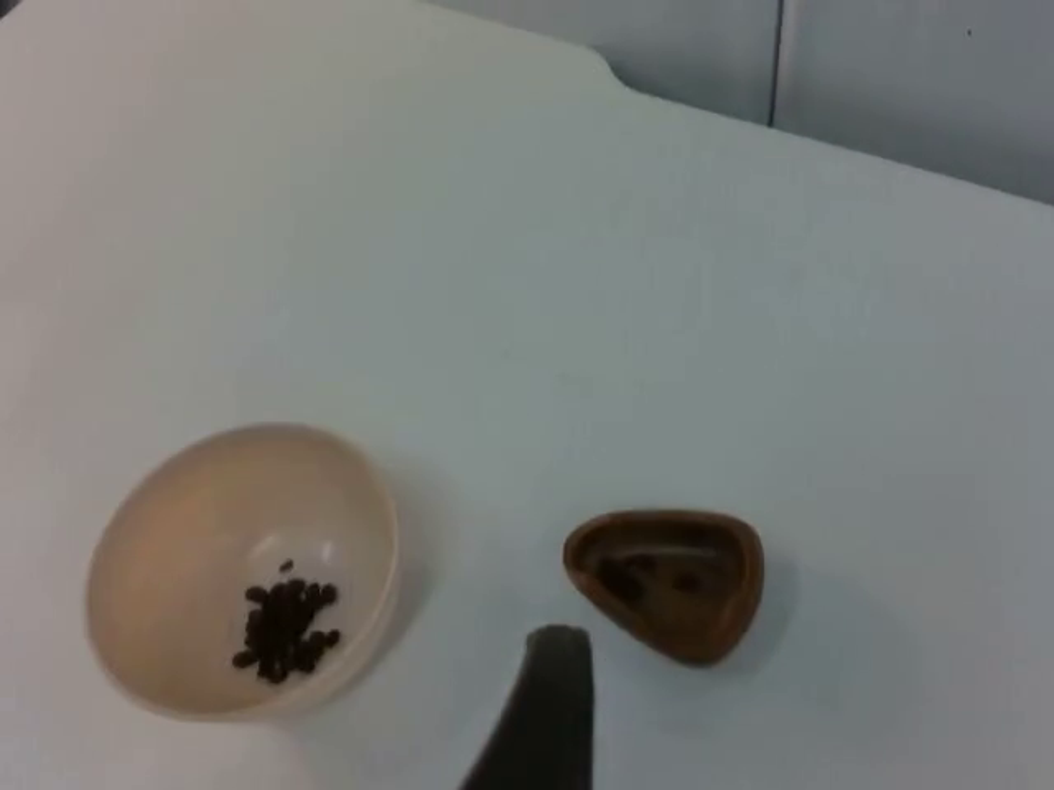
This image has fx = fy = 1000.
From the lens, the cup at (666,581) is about 47 centimeters away.
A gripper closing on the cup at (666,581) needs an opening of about 9 centimeters.
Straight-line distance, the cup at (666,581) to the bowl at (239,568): 22 centimeters.
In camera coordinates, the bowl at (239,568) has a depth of 52 centimeters.
